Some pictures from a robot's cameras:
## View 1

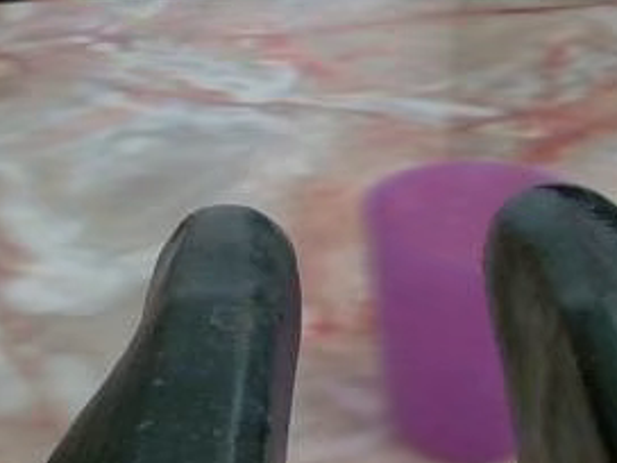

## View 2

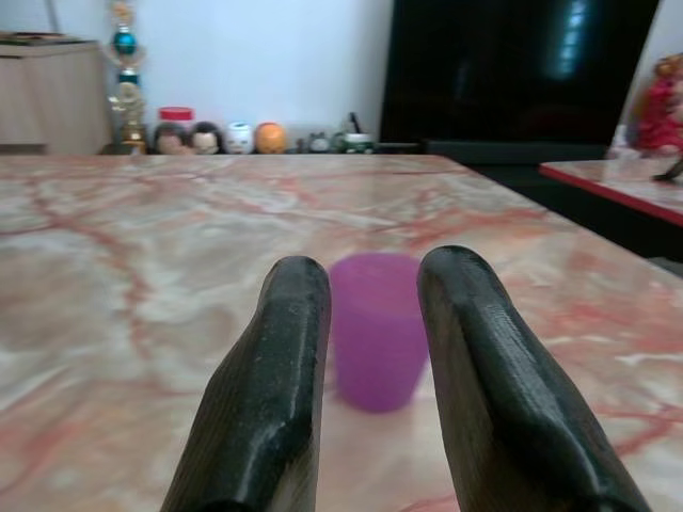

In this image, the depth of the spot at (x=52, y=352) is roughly 306 millimeters.
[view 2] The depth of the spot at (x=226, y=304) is 373 millimeters.
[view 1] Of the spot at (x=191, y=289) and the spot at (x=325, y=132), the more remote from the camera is the spot at (x=325, y=132).
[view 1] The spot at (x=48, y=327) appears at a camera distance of 382 millimeters.
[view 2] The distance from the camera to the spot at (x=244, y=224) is 533 millimeters.
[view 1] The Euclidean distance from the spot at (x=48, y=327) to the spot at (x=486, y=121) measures 311 millimeters.
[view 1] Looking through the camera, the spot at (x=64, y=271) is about 422 millimeters away.
